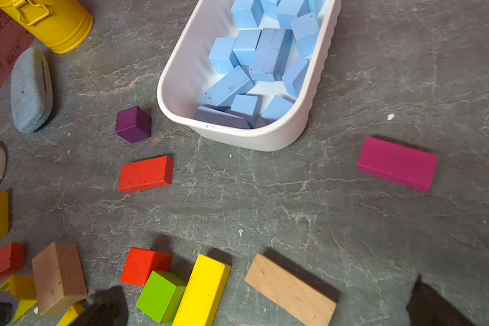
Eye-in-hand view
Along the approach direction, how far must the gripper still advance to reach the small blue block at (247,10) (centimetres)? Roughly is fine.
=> 34
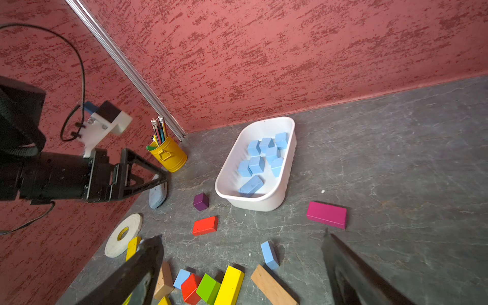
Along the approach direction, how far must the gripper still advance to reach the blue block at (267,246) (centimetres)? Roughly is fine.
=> 13
